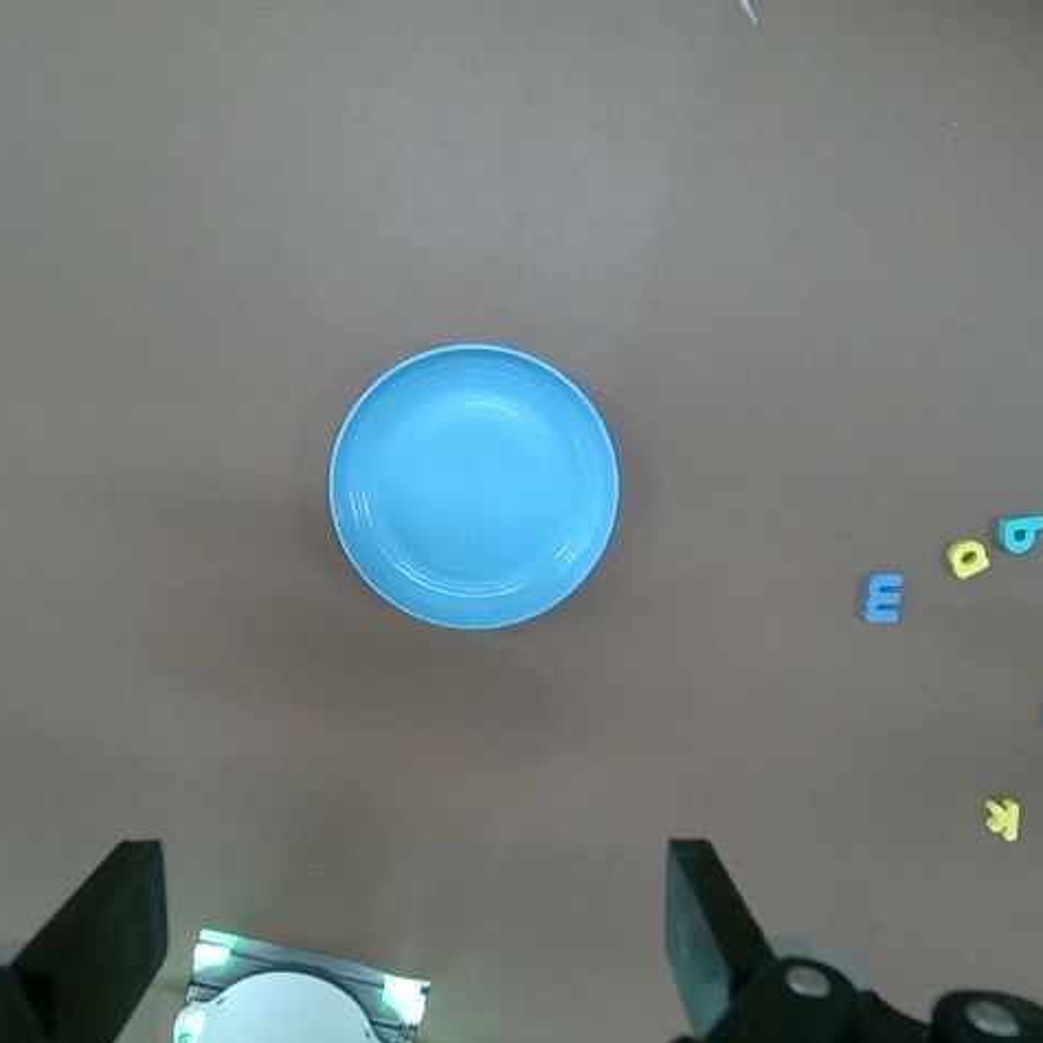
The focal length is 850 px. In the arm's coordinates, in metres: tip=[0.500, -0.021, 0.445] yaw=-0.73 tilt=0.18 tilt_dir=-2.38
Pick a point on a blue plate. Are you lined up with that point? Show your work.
Blue plate: pixel (473, 470)
Going straight down, the gripper lands at: (464, 457)
Gap right in the picture ~ 0.006 m
Gap up in the picture ~ -0.010 m
Picture right, in the arm's axes = (cos(yaw), sin(yaw)) = (cos(-0.73), sin(-0.73)) = (0.745, -0.667)
Picture up, in the arm's axes = (-sin(yaw), cos(yaw)) = (0.667, 0.745)
Move = gap right * picture right + gap up * picture up = 0.006 * (0.745, -0.667) + (-0.010) * (0.667, 0.745) = (-0.002, -0.011) m
New position = tip + move = (0.500, -0.021) + (-0.002, -0.011) = (0.498, -0.032) m
Distance to move = sqrt((-0.002)**2 + (-0.011)**2) = 0.011 m
Lined up (within 0.02 m)? 0.011 < 0.02, so yes
